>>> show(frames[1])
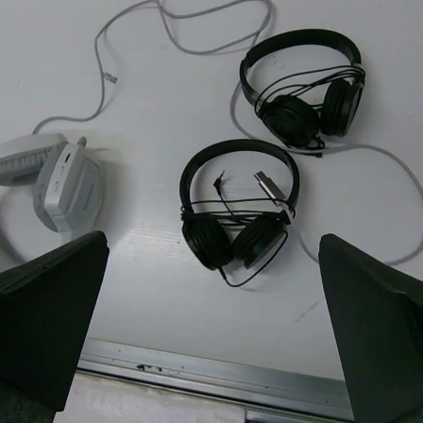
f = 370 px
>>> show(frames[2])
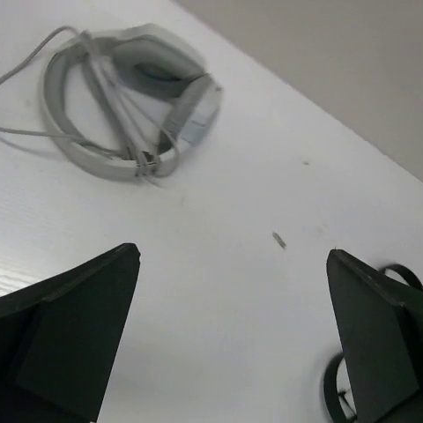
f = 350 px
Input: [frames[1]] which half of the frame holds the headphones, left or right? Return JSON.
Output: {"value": "right"}
